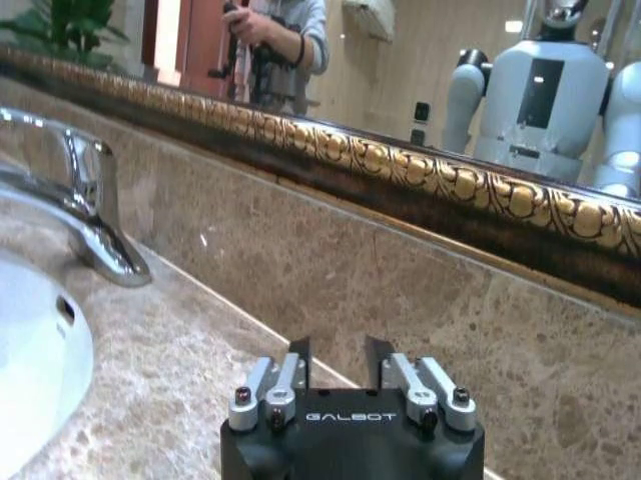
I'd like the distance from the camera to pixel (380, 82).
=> 279.8 centimeters
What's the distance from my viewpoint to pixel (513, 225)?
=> 24.3 centimeters
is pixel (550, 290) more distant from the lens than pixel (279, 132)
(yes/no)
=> no
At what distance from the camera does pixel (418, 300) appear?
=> 28.8 centimeters
